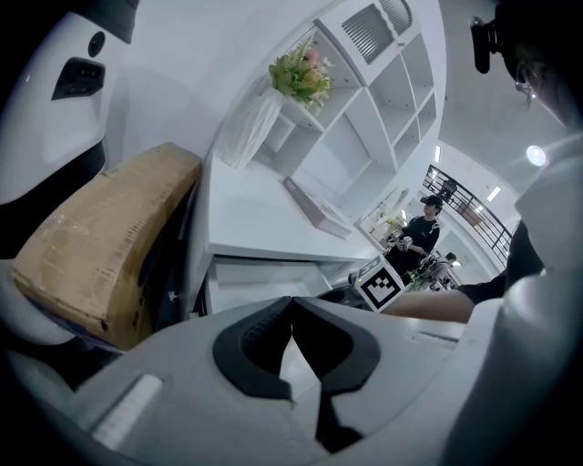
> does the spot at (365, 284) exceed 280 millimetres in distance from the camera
no
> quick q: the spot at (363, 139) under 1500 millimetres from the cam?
yes
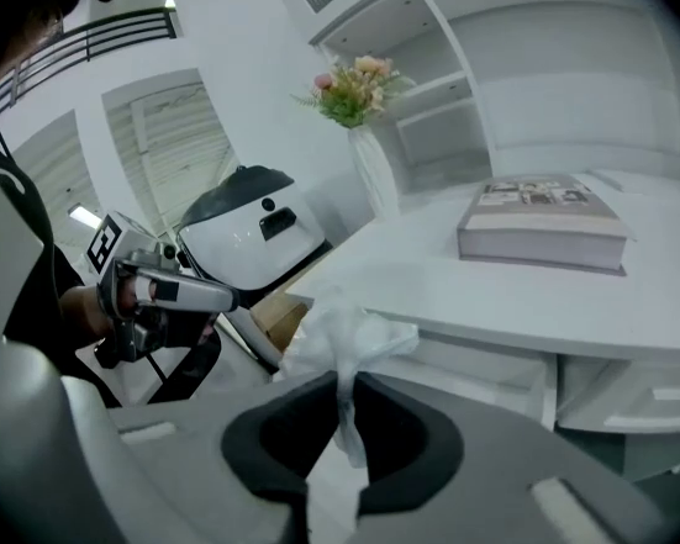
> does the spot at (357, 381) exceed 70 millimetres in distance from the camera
yes
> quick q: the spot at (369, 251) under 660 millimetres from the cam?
yes
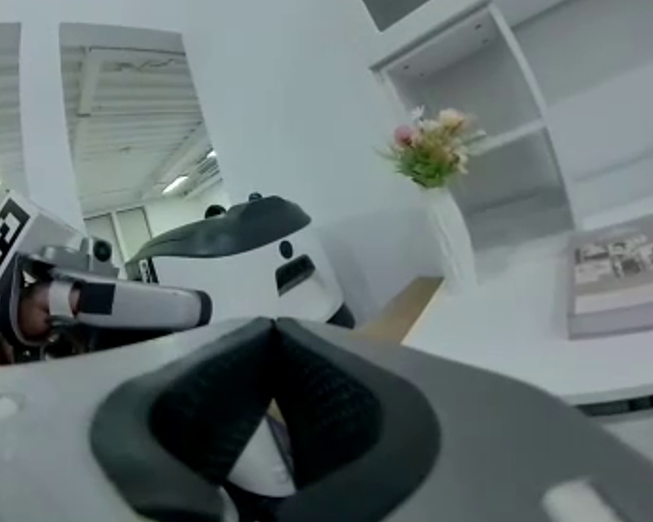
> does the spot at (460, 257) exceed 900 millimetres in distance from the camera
no
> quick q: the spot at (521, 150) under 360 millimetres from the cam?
no
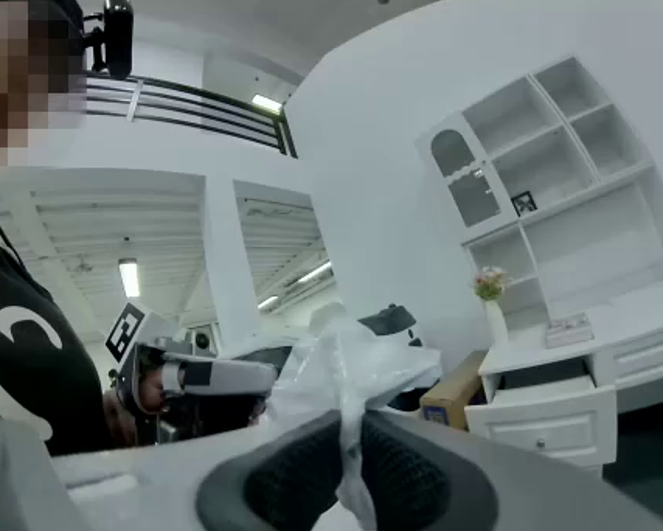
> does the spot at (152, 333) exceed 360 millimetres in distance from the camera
no
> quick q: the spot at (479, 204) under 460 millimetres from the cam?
no
